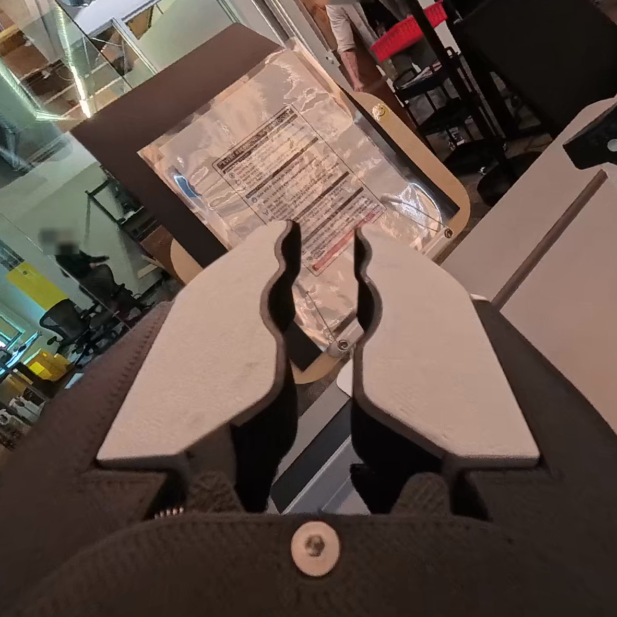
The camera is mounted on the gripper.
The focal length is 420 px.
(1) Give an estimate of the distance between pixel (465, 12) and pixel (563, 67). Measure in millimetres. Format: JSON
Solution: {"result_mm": 2121}
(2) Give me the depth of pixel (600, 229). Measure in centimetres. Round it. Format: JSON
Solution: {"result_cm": 54}
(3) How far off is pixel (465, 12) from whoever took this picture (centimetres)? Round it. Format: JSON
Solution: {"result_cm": 250}
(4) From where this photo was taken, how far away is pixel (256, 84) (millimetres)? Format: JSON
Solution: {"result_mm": 483}
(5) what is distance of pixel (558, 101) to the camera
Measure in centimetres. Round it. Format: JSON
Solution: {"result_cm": 93}
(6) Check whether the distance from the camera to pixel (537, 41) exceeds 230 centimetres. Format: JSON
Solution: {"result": false}
